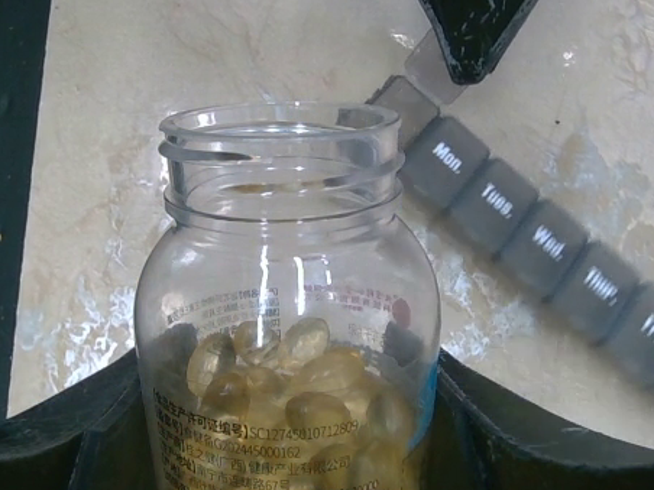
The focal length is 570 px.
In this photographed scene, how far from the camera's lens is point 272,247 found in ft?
0.259

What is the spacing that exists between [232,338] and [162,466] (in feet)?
0.103

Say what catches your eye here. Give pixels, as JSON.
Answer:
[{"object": "clear uncapped bottle", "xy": [279, 240]}]

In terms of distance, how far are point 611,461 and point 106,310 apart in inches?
9.48

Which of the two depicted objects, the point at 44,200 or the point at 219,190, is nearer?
the point at 219,190

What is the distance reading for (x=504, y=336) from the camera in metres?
0.267

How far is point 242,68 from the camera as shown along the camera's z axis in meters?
0.281

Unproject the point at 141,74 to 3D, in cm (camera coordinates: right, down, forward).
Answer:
(-9.2, -8.4, 27.8)

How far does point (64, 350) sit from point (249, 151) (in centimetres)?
22.4

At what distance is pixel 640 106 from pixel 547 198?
6.7 cm

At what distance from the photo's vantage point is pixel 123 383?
0.095 metres

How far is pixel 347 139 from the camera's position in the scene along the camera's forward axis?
75 millimetres

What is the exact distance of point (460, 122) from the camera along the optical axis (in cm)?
28.1

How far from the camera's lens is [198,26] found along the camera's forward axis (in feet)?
0.928

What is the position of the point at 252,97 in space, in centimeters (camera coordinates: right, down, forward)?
(-3.7, -7.2, 27.9)

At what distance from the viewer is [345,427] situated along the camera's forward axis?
0.080m

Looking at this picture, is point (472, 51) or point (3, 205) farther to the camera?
point (3, 205)

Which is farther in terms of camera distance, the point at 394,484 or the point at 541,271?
the point at 541,271
